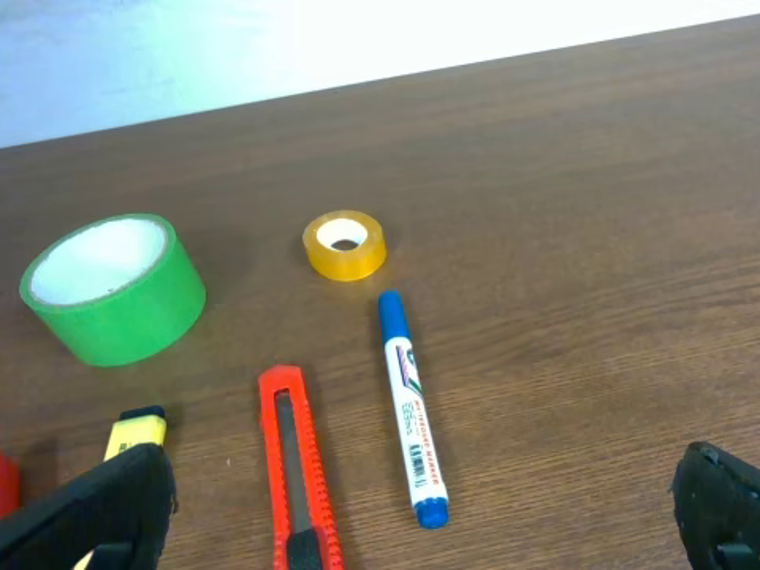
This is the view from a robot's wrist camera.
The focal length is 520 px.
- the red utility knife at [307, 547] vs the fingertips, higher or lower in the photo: Lower.
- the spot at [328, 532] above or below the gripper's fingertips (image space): Below.
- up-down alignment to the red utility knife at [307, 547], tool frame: 11.5 cm down.
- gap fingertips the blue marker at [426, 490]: 13.1 cm.
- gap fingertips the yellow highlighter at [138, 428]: 22.2 cm.
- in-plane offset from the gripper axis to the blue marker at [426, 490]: 0.1 cm to the left, then 10.0 cm down.
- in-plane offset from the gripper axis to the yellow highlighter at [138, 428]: 14.7 cm to the left, then 10.6 cm down.
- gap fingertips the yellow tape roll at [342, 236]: 28.4 cm.
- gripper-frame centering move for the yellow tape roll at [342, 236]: 6.2 cm to the left, then 5.6 cm down.
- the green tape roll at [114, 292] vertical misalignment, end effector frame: 5.3 cm down.
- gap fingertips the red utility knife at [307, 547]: 14.4 cm.
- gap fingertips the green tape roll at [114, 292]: 25.3 cm.
